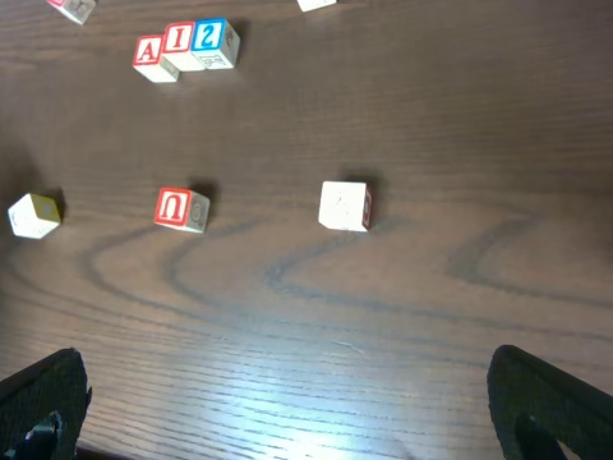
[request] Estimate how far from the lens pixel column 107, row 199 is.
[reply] 15.1 inches
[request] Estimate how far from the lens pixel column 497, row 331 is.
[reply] 10.7 inches
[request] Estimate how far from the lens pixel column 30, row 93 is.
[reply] 17.4 inches
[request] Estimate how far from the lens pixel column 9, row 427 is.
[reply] 2.8 inches
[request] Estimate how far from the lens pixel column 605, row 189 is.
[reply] 10.5 inches
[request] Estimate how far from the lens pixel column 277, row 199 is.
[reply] 13.1 inches
